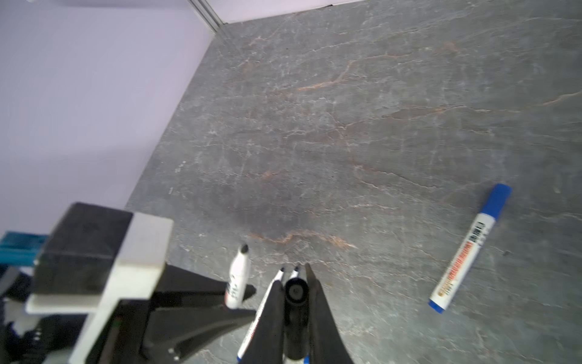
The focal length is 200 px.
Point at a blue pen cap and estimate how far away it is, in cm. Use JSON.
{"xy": [502, 190], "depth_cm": 20.6}
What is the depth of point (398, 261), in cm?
23.6
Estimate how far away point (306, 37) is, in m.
0.433
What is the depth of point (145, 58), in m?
0.542
